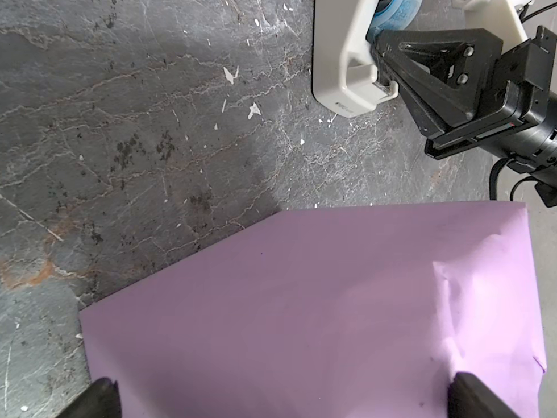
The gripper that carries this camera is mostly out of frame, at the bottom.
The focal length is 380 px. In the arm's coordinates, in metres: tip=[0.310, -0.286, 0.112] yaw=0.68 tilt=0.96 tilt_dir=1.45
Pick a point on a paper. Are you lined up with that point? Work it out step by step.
Paper: pixel (282, 354)
Going straight down, the gripper lands at: (280, 404)
Gap right in the image ≈ -0.004 m
Gap up in the image ≈ 0.012 m
Image right, in the arm's axes = (cos(yaw), sin(yaw)) = (cos(0.68), sin(0.68)) = (0.778, 0.629)
Image up, in the arm's axes = (-sin(yaw), cos(yaw)) = (-0.629, 0.778)
Move = gap right × image right + gap up × image up = -0.004 × (0.778, 0.629) + 0.012 × (-0.629, 0.778) = (-0.011, 0.007) m
New position = tip + move = (0.310, -0.286) + (-0.011, 0.007) = (0.299, -0.279) m
Length of the move = √((-0.011)² + 0.007²) = 0.013 m
Lined up (within 0.02 m)? 0.013 < 0.02, so yes
